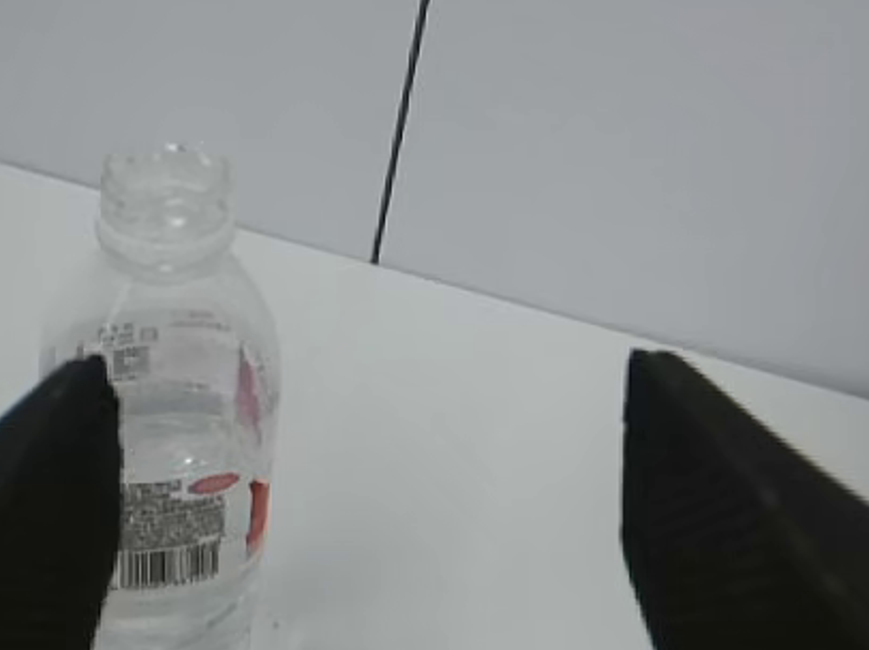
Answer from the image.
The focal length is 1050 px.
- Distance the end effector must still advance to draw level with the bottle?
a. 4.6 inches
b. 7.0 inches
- a.
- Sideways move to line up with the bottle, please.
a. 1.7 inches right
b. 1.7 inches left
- b.
